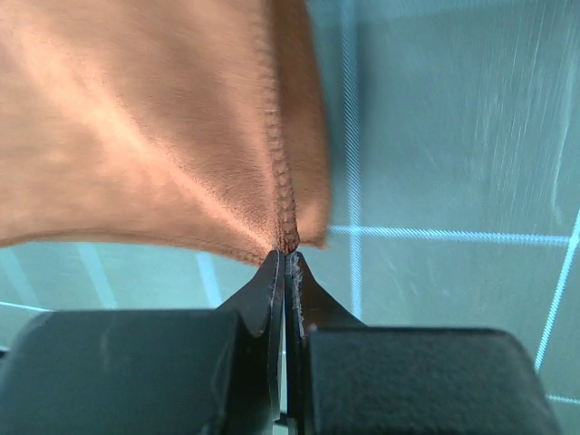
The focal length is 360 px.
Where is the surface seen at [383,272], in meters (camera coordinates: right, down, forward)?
(0.054, 0.032, 0.206)

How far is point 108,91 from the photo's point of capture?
199 mm

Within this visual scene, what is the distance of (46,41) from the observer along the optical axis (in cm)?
19.7

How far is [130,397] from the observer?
0.030 metres

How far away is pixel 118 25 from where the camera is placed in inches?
7.13

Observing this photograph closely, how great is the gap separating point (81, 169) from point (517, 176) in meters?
0.259

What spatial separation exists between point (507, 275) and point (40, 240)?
34.0 cm

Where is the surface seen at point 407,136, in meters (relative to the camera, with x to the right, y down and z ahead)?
(0.055, -0.038, 0.168)

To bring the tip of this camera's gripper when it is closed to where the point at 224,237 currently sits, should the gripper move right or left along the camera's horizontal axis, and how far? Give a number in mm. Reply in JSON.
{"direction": "left", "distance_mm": 39}

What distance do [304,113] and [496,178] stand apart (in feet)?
0.312

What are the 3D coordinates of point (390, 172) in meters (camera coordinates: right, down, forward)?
(0.050, -0.022, 0.178)

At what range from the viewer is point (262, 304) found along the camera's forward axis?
0.089 metres

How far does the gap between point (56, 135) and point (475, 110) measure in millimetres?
249

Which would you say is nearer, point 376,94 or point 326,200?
point 376,94

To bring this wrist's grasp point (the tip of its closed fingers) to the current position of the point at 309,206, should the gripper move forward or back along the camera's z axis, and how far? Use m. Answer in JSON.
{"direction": "forward", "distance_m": 0.047}

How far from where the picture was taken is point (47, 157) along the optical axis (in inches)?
9.60

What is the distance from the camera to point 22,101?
0.743ft

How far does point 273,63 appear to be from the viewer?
0.166m

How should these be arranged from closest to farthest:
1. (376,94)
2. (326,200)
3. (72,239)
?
(376,94) → (326,200) → (72,239)

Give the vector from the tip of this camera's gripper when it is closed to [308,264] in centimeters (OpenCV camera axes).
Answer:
(1.3, 1.1, 6.9)

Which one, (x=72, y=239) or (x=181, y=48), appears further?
(x=72, y=239)

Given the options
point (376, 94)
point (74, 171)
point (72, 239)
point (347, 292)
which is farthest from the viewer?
point (72, 239)

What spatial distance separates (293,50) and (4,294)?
37.5 centimetres

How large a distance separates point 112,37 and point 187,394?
208 mm

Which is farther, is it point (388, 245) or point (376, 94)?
point (388, 245)

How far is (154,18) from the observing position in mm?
175

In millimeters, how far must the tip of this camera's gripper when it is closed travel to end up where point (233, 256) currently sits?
89
